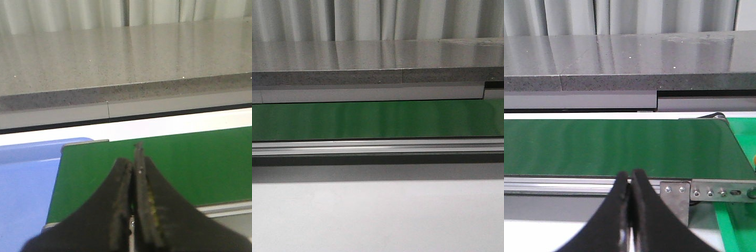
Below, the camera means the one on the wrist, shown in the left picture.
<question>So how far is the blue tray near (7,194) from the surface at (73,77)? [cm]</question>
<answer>29.8</answer>
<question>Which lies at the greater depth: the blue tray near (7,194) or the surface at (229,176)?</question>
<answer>blue tray near (7,194)</answer>
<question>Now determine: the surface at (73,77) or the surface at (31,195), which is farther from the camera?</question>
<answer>surface at (73,77)</answer>
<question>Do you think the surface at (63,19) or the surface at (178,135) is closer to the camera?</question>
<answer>surface at (178,135)</answer>
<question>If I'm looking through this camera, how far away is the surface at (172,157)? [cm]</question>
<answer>38.6</answer>
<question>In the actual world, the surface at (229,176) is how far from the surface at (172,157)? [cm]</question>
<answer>8.2</answer>
